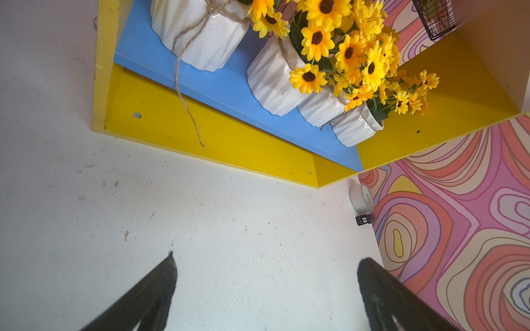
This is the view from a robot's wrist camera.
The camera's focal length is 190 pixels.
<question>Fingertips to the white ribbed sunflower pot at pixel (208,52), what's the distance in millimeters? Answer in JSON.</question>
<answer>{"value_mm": 198}</answer>
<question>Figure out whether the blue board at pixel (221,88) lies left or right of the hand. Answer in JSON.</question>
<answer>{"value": "left"}</answer>
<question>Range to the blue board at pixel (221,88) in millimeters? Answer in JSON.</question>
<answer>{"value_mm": 228}</answer>
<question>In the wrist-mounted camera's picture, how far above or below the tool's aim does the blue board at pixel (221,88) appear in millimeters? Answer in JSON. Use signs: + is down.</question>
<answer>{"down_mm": -61}</answer>
